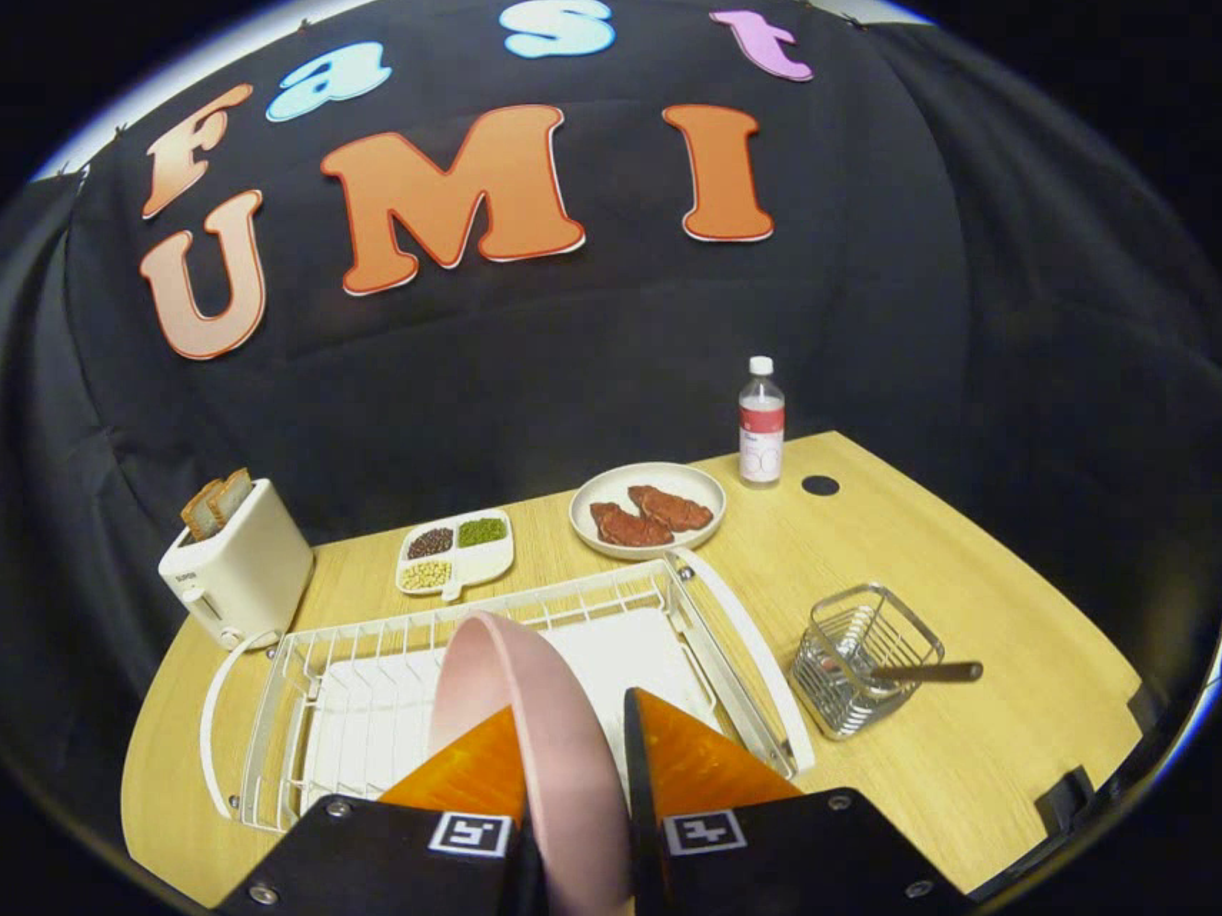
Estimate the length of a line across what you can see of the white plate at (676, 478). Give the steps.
Physical size ≈ 19.6 cm
Edge pixels: (569, 511), (723, 511)
Size in pixels = 723 - 569 = 154 px
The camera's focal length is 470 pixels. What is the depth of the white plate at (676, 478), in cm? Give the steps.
Distance = focal length * physical size / size in pixels = 470 * 19.6 / 154 = 59.8 cm
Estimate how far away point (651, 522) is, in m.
0.557
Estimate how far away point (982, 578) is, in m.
0.348
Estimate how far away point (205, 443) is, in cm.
63.8
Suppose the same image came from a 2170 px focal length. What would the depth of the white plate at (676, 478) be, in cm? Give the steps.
Distance = focal length * physical size / size in pixels = 2170 * 19.6 / 154 = 276.2 cm
